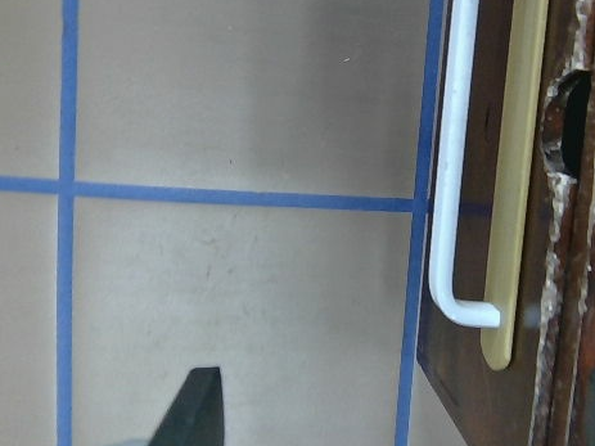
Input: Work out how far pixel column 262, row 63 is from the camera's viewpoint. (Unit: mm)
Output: 401
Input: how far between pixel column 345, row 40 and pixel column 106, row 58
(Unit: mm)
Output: 157
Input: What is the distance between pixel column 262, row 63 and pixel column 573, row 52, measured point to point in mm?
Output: 230
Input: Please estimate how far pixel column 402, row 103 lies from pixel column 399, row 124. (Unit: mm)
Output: 14
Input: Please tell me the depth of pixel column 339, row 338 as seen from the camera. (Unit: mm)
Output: 442
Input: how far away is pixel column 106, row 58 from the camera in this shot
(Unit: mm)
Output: 398
